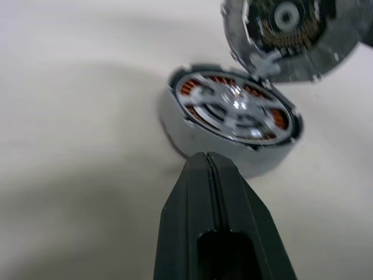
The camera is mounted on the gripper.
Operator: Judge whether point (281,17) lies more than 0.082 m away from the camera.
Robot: yes
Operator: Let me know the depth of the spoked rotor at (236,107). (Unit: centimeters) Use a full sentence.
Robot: Measured from the camera, the spoked rotor at (236,107) is 15.8 cm away.
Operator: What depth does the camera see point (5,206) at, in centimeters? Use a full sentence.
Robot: The camera sees point (5,206) at a depth of 10.1 cm.
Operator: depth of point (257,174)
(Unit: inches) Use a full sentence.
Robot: In this image, the depth of point (257,174) is roughly 5.9 in.
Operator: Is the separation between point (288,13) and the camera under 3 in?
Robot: no
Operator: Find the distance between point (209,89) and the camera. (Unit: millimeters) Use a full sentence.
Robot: In camera coordinates, point (209,89) has a depth of 166 mm.
